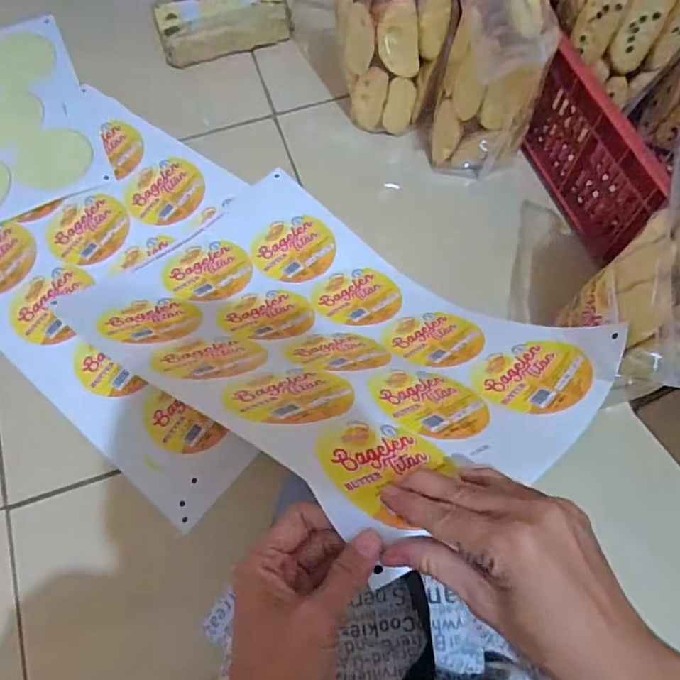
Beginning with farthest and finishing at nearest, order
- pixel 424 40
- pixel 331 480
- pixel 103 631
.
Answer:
pixel 424 40, pixel 103 631, pixel 331 480

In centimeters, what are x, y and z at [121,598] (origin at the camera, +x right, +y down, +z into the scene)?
(-20.8, 24.6, 51.3)

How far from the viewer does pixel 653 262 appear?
1.387 feet

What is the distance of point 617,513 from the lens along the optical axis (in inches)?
22.69

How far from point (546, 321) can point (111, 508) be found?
0.50m

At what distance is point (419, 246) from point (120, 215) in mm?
368

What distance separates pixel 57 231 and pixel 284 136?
0.30m

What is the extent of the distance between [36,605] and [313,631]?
1.253 feet

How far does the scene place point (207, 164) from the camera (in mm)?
678

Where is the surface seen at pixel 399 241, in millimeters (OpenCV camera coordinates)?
(73, -120, 658)

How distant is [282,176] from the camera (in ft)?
2.21

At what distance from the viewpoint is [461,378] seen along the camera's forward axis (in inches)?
18.66

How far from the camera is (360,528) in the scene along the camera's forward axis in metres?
0.31

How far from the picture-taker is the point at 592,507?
584 mm

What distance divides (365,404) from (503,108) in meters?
0.35

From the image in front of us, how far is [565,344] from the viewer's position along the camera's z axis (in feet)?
1.59

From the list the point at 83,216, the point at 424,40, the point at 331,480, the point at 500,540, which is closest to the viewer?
the point at 500,540

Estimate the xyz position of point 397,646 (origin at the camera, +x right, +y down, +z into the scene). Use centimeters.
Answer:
(4.1, 21.5, 37.8)

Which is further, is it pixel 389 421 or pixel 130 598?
pixel 130 598

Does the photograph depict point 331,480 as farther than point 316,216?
No

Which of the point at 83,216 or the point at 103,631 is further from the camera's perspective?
the point at 83,216

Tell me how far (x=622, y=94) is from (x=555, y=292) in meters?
0.23

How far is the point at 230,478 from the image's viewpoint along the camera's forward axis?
54.3cm
